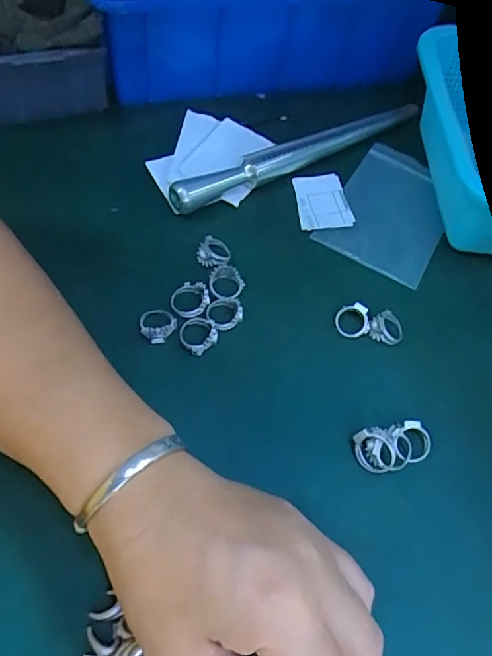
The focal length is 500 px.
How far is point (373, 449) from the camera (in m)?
0.26
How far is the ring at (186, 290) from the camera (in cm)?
31.0
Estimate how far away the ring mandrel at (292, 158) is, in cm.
38.2
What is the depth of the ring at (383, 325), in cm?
31.6
